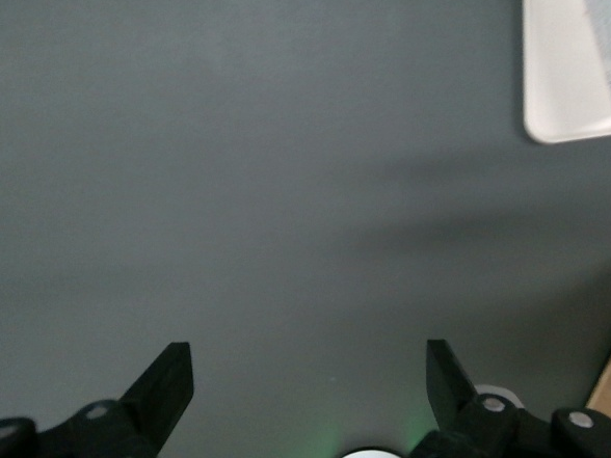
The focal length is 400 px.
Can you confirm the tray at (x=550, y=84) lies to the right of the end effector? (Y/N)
Y.
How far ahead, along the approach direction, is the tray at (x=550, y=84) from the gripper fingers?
The tray at (x=550, y=84) is 327 millimeters ahead.
